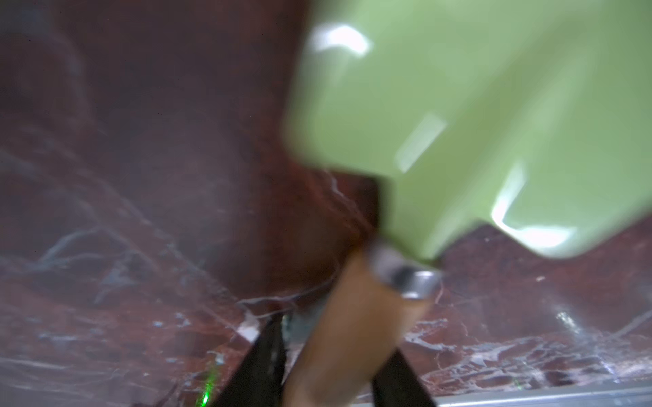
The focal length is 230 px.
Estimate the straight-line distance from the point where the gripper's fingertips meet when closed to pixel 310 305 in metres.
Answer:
0.01

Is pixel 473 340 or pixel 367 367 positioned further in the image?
pixel 473 340

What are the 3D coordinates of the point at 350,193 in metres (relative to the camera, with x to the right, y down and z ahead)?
(0.007, -0.002, 0.060)

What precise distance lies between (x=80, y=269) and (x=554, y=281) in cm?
16.7

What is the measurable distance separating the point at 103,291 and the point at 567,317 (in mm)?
188

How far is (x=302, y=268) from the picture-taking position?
0.256 feet

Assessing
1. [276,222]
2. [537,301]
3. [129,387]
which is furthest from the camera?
[129,387]

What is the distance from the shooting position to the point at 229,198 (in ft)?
0.20

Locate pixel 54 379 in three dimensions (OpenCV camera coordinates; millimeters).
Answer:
(-161, 98, 135)

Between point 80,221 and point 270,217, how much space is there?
0.06 metres

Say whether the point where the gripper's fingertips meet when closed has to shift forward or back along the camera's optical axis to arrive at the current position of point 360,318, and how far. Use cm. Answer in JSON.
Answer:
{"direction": "back", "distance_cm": 3.2}

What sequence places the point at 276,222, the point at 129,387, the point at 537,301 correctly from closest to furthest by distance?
the point at 276,222, the point at 537,301, the point at 129,387

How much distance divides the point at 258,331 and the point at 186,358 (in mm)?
51

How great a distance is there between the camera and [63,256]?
7.4cm

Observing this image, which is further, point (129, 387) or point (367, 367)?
point (129, 387)

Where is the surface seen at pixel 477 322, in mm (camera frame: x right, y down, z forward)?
(67, 49, 100)

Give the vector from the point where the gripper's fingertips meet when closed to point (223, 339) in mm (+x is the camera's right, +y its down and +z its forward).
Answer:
(-48, 10, 12)

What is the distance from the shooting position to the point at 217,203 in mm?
62

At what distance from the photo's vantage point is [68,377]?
0.13 m

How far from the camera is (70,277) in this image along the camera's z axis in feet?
0.26

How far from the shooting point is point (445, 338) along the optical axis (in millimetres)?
109

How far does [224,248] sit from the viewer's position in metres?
0.07

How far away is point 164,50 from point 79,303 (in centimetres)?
10.3

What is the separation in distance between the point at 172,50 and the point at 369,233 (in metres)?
0.06

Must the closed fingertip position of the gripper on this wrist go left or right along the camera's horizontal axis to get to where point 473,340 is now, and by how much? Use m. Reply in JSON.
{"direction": "right", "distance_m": 0.072}

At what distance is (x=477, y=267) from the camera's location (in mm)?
78

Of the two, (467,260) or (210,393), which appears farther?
(210,393)
